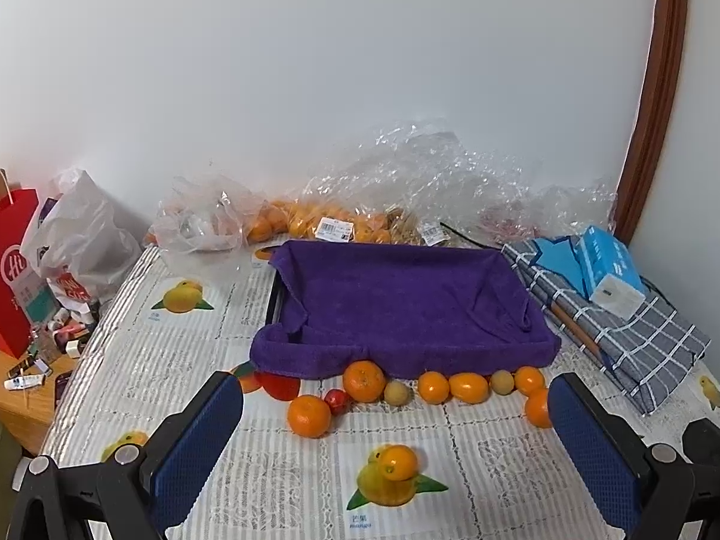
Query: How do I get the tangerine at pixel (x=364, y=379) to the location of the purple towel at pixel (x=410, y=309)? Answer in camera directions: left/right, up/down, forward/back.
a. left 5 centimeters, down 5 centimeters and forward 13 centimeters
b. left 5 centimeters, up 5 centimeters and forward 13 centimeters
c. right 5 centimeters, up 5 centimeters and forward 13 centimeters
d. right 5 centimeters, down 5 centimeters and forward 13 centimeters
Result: c
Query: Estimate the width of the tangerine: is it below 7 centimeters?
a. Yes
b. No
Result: a
